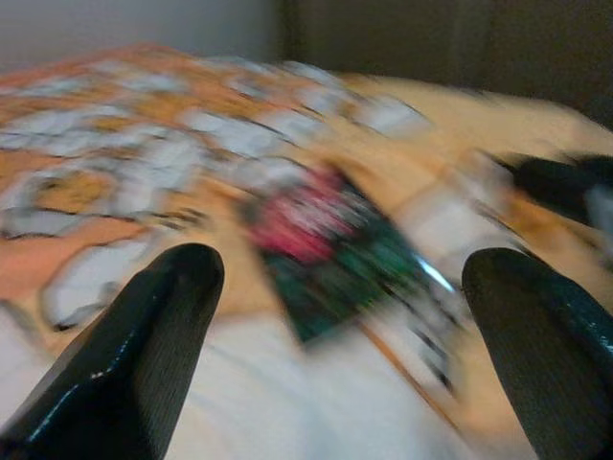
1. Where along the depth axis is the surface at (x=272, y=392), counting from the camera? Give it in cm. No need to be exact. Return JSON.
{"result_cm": 30}
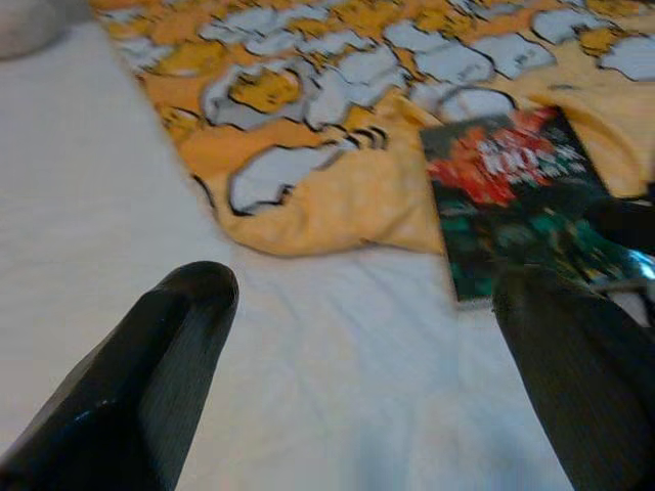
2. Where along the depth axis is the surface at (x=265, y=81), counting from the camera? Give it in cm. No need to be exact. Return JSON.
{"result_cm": 60}
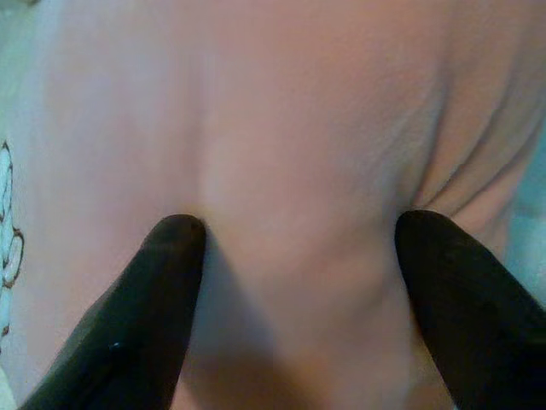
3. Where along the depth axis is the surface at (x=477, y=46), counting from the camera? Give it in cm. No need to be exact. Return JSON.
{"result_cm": 8}
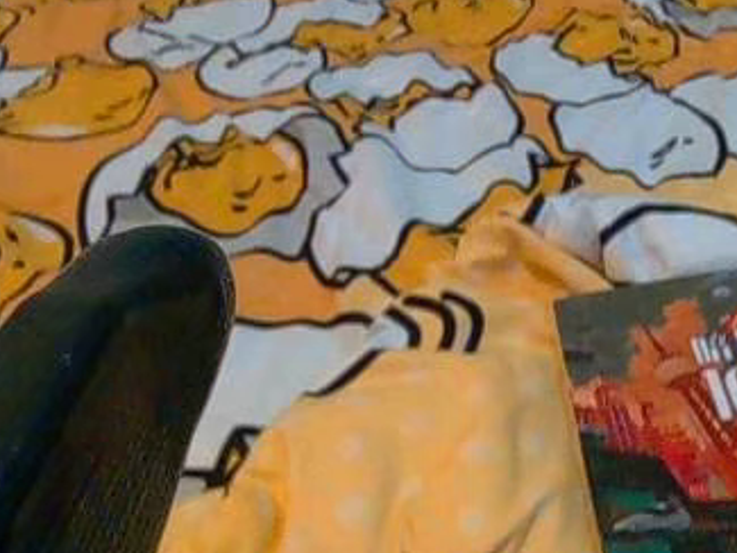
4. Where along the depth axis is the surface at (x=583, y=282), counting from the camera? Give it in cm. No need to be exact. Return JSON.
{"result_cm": 42}
